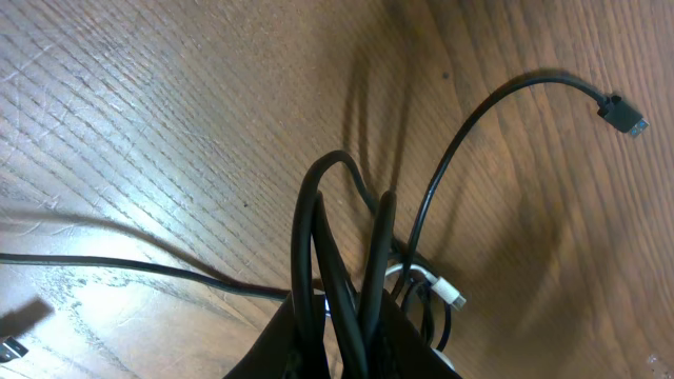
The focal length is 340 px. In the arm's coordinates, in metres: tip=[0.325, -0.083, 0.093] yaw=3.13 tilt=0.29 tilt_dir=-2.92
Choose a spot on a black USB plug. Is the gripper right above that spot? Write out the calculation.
Black USB plug: at (621, 115)
Where the gripper would land: (285, 182)
Offset right in the picture ≈ 0.228 m
Offset up in the picture ≈ 0.028 m
Picture right, in the arm's axes = (cos(yaw), sin(yaw)) = (cos(3.13), sin(3.13)) = (-1.000, 0.012)
Picture up, in the arm's axes = (-sin(yaw), cos(yaw)) = (-0.012, -1.000)
Move = offset right * picture right + offset up * picture up = 0.228 * (-1.000, 0.012) + 0.028 * (-0.012, -1.000) = (-0.228, -0.025) m
Target = tip + move = (0.325, -0.083) + (-0.228, -0.025) = (0.097, -0.108) m
Length of the move = sqrt((-0.228)^2 + (-0.025)^2) = 0.229 m
Lined up (within 0.02 m)? 0.229 >= 0.02, so no
